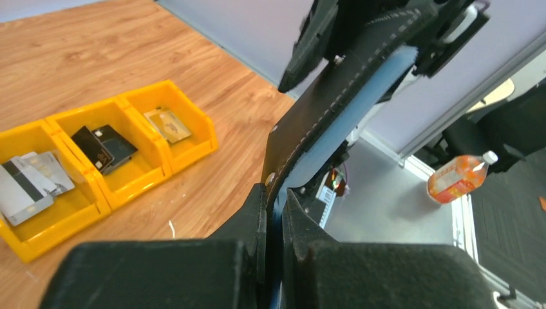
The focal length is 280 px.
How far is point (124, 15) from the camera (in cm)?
78.7
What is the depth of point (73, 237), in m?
0.429
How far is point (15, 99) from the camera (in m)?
0.521
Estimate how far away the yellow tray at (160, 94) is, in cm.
58.2
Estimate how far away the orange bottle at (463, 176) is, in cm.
77.0
